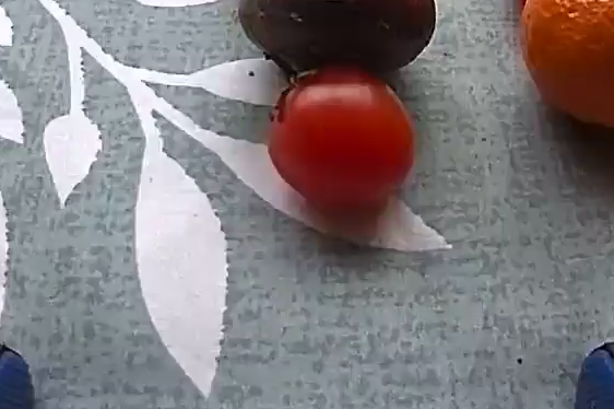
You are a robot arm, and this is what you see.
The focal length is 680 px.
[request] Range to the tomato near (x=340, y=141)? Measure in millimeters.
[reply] 118 mm
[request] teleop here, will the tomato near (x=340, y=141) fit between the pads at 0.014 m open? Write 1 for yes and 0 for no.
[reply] 0
